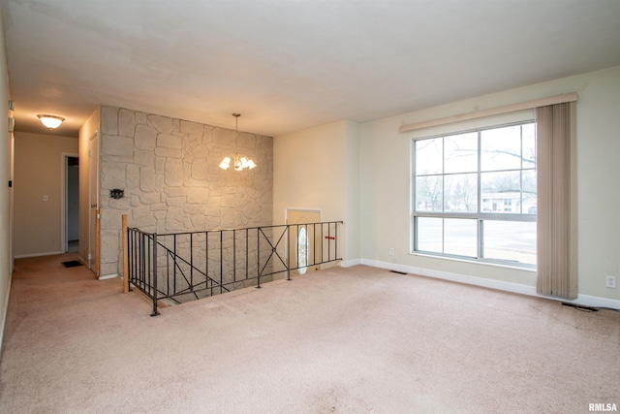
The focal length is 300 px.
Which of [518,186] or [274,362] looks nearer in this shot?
[274,362]

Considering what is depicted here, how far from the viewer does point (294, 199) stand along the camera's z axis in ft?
19.2

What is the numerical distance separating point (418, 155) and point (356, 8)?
294cm

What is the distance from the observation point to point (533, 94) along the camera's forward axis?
350cm

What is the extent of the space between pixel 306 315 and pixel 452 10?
9.28 ft

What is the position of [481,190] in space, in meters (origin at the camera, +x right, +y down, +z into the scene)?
(2.32, -0.22, 3.98)

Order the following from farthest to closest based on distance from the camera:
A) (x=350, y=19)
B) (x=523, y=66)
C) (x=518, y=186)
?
(x=518, y=186), (x=523, y=66), (x=350, y=19)

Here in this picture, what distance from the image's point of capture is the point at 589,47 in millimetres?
2656

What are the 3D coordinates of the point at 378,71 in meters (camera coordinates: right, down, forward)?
(0.73, -1.44, 3.14)

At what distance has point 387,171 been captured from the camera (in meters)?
4.88

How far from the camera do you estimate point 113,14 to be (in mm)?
2178

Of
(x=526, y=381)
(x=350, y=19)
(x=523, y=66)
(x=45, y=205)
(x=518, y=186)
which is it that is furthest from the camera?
(x=45, y=205)

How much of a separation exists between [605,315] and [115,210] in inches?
236

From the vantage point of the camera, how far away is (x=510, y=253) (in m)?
3.76

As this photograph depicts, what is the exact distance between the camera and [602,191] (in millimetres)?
3105

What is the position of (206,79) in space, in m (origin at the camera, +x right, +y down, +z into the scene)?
(-1.15, -1.43, 3.29)

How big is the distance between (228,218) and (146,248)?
1.49 meters

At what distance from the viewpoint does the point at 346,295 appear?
11.6 ft

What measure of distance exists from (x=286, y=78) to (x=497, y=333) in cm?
323

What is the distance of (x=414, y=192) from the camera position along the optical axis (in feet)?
15.3

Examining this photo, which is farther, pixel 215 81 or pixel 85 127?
pixel 85 127

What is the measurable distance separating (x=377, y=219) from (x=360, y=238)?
0.47 metres

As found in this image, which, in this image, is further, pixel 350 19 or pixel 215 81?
pixel 215 81
